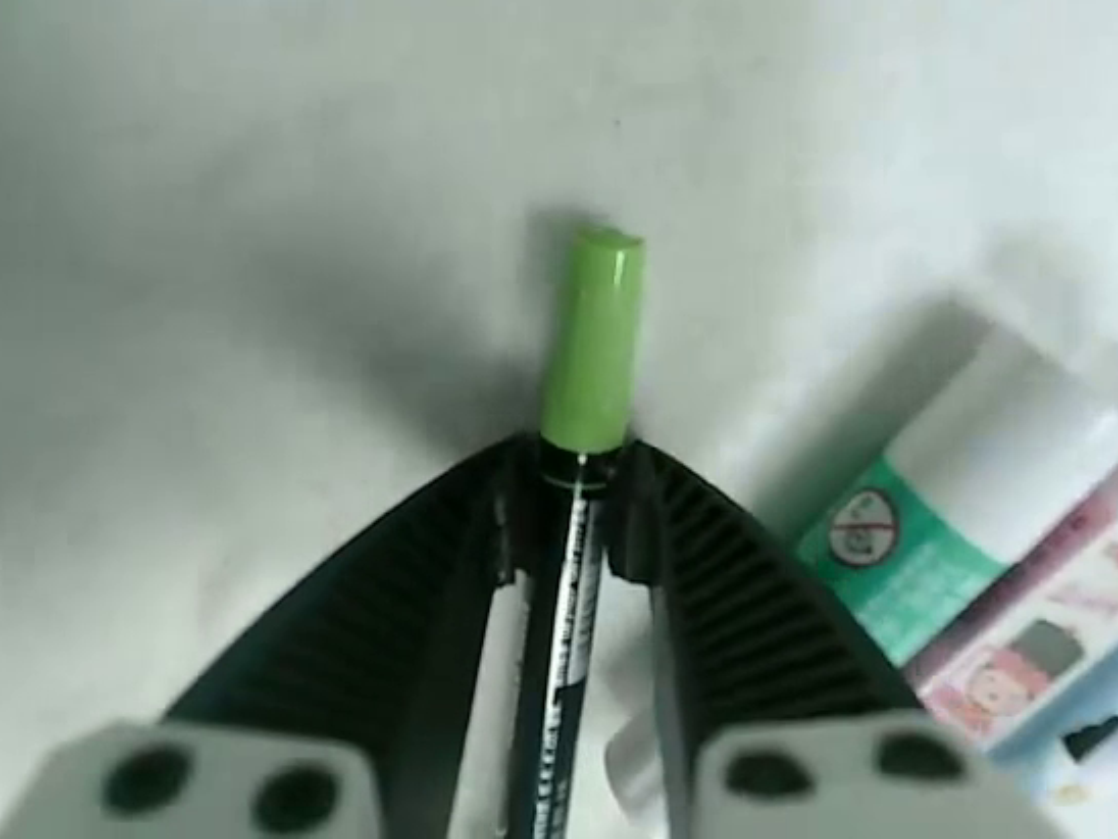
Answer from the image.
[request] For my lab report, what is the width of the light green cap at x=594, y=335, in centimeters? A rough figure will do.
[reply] The breadth of the light green cap at x=594, y=335 is about 1 cm.
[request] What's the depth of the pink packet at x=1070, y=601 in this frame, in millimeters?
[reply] The camera sees the pink packet at x=1070, y=601 at a depth of 129 mm.
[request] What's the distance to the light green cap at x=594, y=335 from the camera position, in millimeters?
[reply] The camera is separated from the light green cap at x=594, y=335 by 117 mm.
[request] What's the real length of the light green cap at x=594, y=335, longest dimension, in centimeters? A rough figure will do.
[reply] Tip to tip, the light green cap at x=594, y=335 measures about 3 cm.
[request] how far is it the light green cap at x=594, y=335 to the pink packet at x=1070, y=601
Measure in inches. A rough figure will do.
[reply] Taking depth into account, the light green cap at x=594, y=335 and the pink packet at x=1070, y=601 are 3 in apart.
